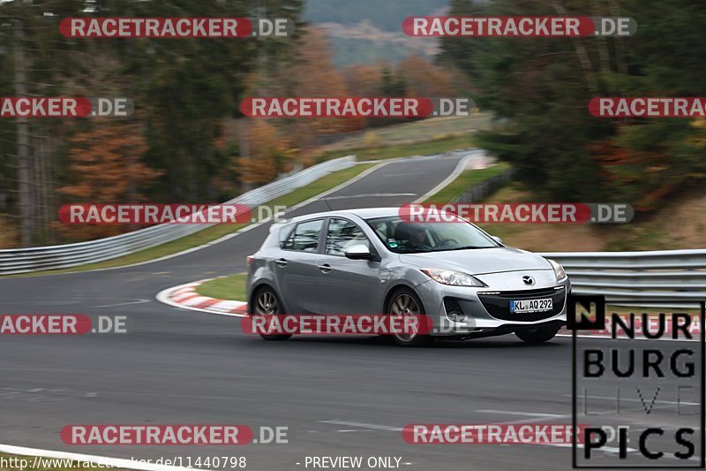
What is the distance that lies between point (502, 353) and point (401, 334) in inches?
51.6

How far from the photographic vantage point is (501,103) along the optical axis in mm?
35656

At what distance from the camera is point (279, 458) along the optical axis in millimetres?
6602

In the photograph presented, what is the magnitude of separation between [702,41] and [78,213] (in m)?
30.4

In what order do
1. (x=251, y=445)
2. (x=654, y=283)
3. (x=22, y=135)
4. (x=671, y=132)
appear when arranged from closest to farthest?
1. (x=251, y=445)
2. (x=654, y=283)
3. (x=671, y=132)
4. (x=22, y=135)

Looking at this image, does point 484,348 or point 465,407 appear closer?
point 465,407

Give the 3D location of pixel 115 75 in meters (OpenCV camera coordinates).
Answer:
(-11.28, -7.57, 53.69)

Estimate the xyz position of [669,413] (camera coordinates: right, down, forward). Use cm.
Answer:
(212, 119, 758)

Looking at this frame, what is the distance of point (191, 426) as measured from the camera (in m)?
7.82

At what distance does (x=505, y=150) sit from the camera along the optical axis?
3431 centimetres

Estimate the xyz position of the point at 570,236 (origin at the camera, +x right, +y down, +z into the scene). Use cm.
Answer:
(636, 3, 3312)

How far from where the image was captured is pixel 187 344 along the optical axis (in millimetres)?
13570

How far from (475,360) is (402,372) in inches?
40.5

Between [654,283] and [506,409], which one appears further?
[654,283]

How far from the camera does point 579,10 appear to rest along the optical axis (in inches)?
1345

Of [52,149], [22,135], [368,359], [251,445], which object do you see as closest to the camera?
[251,445]

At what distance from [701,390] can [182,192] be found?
5851 centimetres

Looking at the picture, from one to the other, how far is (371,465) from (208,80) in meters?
56.0

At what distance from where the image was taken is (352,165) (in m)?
77.1

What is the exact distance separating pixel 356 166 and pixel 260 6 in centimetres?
1274

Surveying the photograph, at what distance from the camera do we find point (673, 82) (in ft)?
96.2

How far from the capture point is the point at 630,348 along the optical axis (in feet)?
37.9

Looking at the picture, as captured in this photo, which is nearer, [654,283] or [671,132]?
[654,283]
